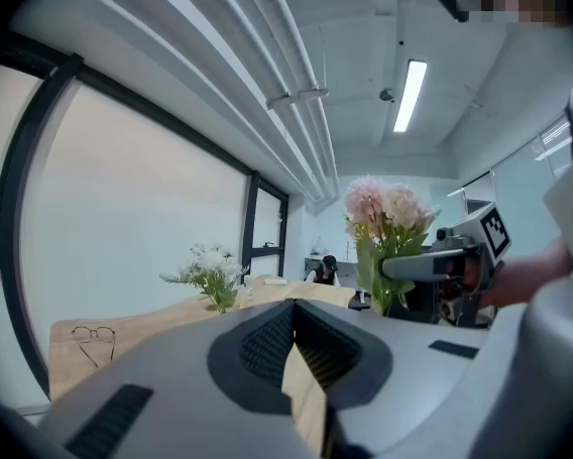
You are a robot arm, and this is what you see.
depth of the surface at (218, 251)
Roughly 15.5 inches.
Does the surface at (387, 165) lie beyond 45 inches of the camera? (Y/N)
Y.
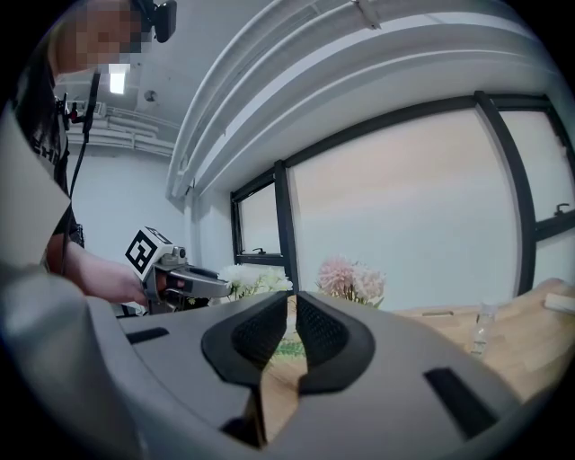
depth of the surface at (237, 156)
Roughly 45.8 inches.
Does the surface at (199, 118) lie beyond 70 inches of the camera? (Y/N)
N.
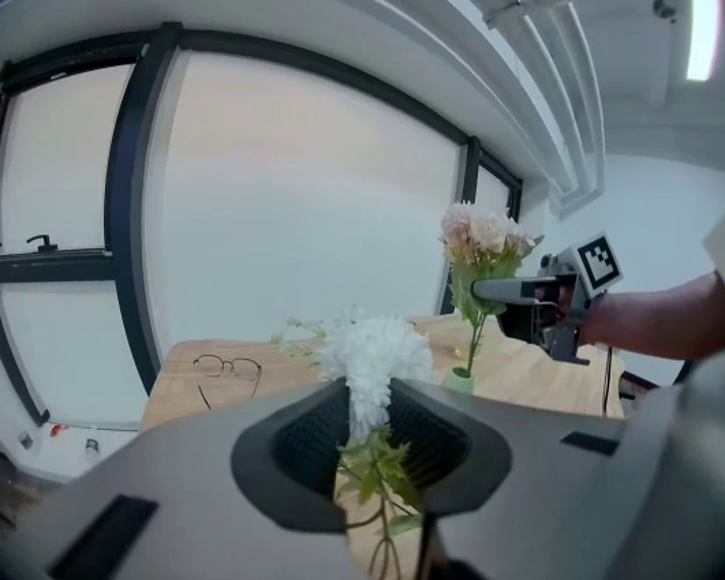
depth of the surface at (402, 208)
Roughly 41.2 inches.
Does the surface at (262, 343) lie beyond 30 inches of the camera? (Y/N)
N.
